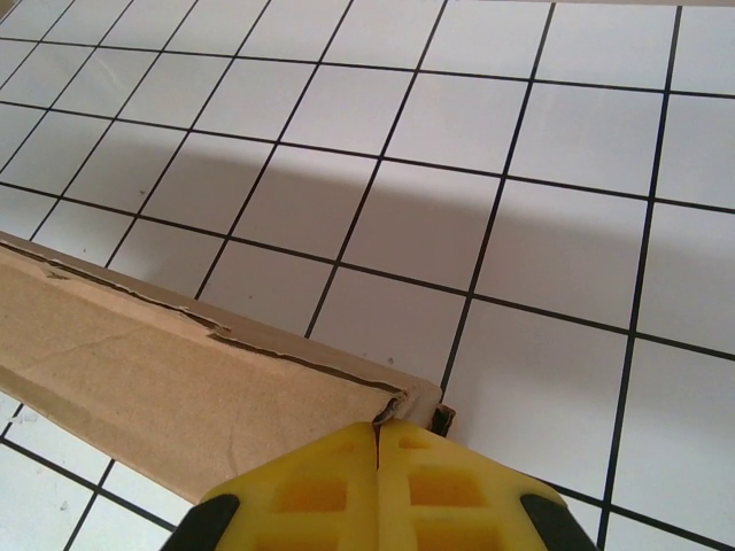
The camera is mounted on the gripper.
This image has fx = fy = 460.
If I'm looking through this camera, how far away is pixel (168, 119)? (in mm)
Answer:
451
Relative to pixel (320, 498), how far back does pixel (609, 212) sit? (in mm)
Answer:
239
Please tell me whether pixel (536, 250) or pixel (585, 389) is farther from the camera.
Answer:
pixel (536, 250)
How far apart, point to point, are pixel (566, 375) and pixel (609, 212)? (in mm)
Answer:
120
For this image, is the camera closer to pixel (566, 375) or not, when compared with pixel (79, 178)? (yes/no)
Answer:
yes
